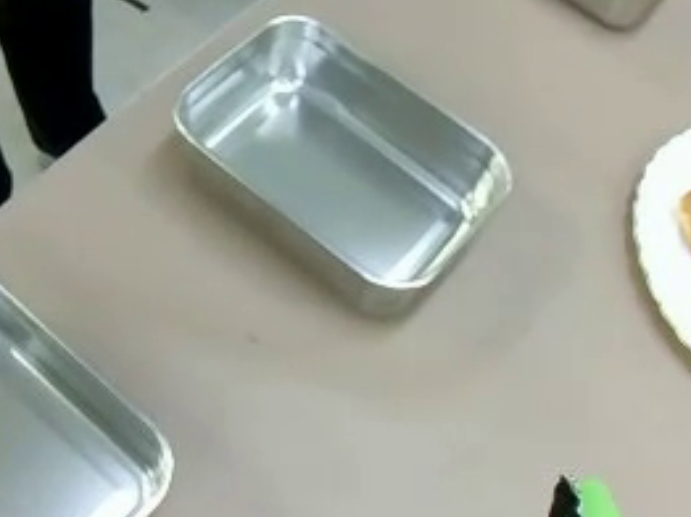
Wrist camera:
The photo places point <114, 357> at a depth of 52 cm.
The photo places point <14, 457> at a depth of 48 cm.
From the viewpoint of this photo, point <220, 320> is 54 cm away.
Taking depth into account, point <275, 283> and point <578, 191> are 22 cm apart.
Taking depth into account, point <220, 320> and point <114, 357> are 6 cm apart.
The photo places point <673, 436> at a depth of 56 cm.
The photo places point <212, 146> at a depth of 59 cm.
